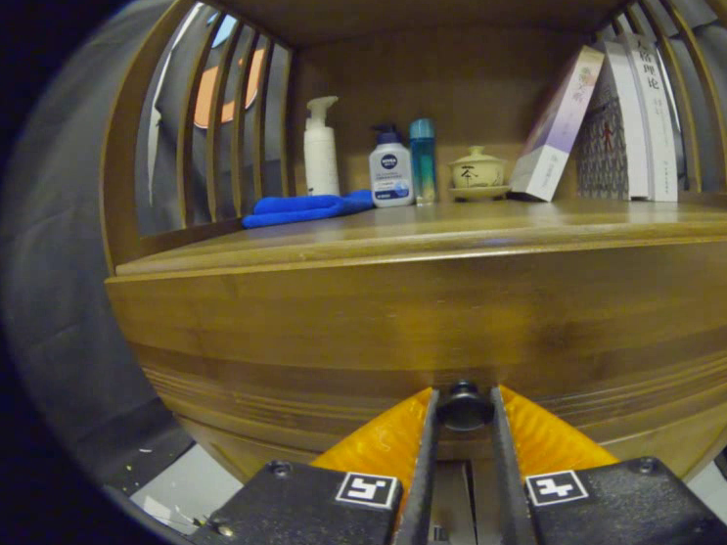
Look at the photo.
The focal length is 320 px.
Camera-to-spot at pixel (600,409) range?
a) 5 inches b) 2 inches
a)
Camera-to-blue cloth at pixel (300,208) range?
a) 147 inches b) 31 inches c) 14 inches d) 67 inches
c)
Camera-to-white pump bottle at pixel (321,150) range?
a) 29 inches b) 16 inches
b)
